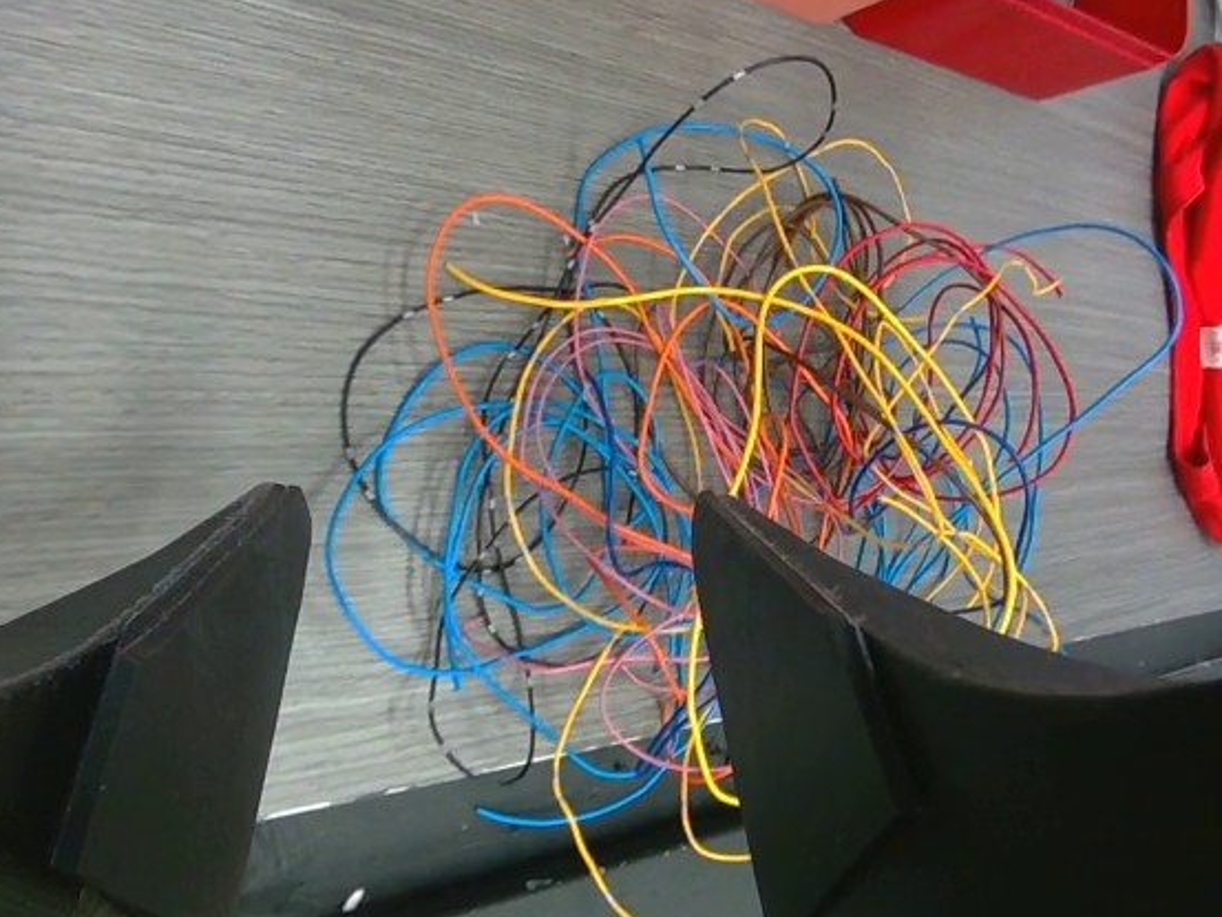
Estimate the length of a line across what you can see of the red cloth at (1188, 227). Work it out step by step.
Real size ≈ 27.0 cm
Edge pixels: (1188, 58), (1188, 502)
Apparent size = 502 - 58 = 444 px
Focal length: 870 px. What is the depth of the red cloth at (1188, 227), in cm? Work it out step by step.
Depth = focal length · real size / apparent size = 870 · 27.0 / 444 = 52.9 cm
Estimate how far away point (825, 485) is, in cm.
32.7
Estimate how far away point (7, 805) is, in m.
0.062
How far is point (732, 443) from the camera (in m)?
0.322
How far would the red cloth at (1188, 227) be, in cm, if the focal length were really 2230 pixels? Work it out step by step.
Depth = focal length · real size / apparent size = 2230 · 27.0 / 444 = 135.6 cm
